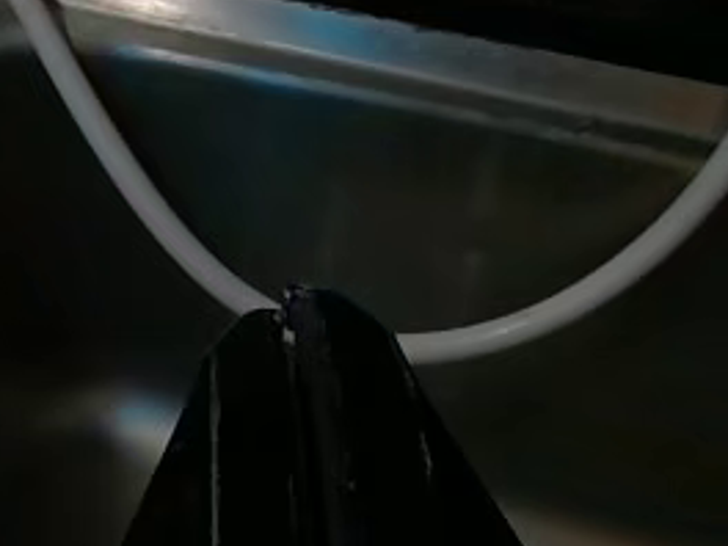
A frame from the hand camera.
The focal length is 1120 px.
> How distant is the surface at (663, 489) from the surface at (348, 210) (centimetres)?
15.7 centimetres
> Is the separation between the surface at (439, 346) and the camera under 54 centimetres? Yes or no?
yes
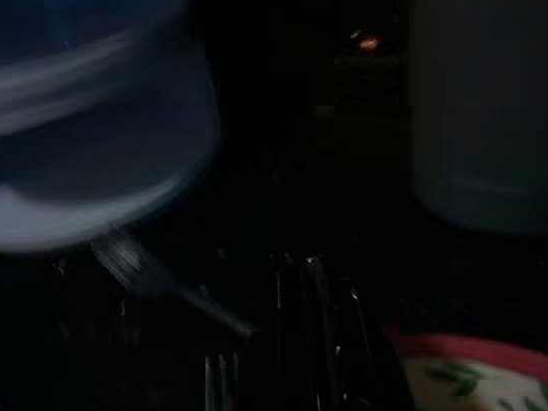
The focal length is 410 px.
> How distant is the surface at (438, 183) from the surface at (318, 407) (centimetres)?
19.5 centimetres
> Is the separation between the surface at (176, 170) and the camera under 40 centimetres? Yes or no?
yes
